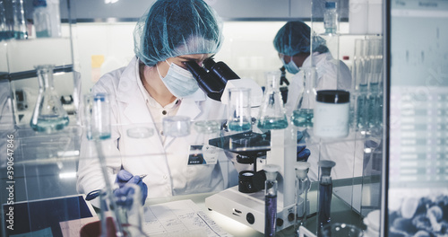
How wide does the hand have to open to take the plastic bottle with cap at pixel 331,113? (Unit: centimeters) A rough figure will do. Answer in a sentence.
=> A gripper closing on the plastic bottle with cap at pixel 331,113 needs an opening of about 6 centimeters.
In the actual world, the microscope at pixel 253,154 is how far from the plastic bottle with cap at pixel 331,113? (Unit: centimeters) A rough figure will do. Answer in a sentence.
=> Measured point to point, the microscope at pixel 253,154 and the plastic bottle with cap at pixel 331,113 are 28 centimeters apart.
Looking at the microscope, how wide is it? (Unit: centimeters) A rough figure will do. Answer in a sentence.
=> The span of the microscope from edge to edge is 22 centimeters.
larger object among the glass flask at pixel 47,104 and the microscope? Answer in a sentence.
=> Taking the glass flask at pixel 47,104 and the microscope at their real sizes, the bigger is the microscope.
